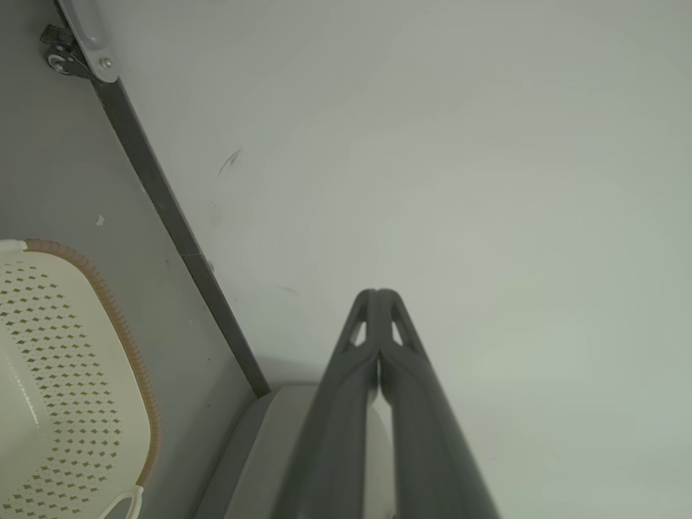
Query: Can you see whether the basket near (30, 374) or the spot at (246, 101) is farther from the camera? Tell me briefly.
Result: The more distant is the spot at (246, 101).
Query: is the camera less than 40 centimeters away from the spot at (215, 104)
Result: no
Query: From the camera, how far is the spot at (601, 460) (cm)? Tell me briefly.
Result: 80.4 centimeters from the camera.
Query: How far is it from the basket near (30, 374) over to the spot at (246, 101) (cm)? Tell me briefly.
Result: My estimate is 41.2 centimeters.
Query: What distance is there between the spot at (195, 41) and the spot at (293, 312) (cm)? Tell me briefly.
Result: Somewhere around 47.1 centimeters.
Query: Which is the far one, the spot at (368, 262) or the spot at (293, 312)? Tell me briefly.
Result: The spot at (293, 312), by depth.
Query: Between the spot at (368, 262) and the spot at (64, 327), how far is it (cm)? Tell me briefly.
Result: Close to 40.6 centimeters.
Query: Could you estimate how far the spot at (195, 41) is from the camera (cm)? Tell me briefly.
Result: Approximately 47.3 centimeters.
